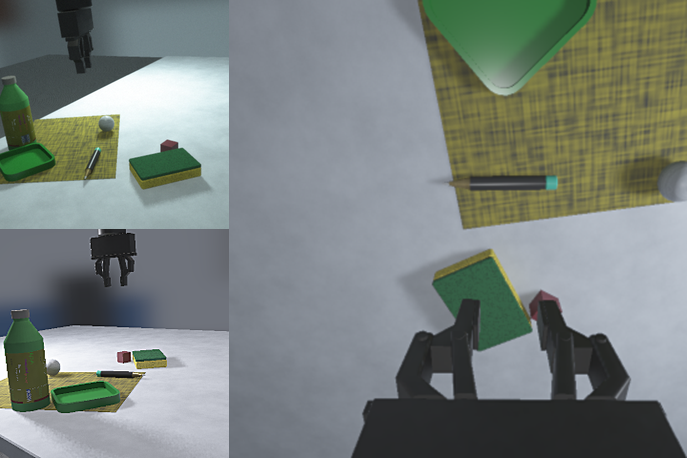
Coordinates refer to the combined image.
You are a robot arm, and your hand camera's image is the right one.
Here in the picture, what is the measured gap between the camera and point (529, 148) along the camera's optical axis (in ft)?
1.072

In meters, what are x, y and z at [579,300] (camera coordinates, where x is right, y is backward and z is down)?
(0.151, -0.396, 0.088)

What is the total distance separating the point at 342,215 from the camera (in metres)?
0.377

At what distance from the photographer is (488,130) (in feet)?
1.063

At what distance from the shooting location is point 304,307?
1.422 ft

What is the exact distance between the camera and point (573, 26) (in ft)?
0.895

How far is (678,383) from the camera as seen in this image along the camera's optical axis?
44.2 cm

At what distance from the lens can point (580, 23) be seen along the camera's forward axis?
267 mm

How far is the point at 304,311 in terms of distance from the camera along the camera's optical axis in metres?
0.436

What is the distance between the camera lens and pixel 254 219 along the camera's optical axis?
38.8 cm
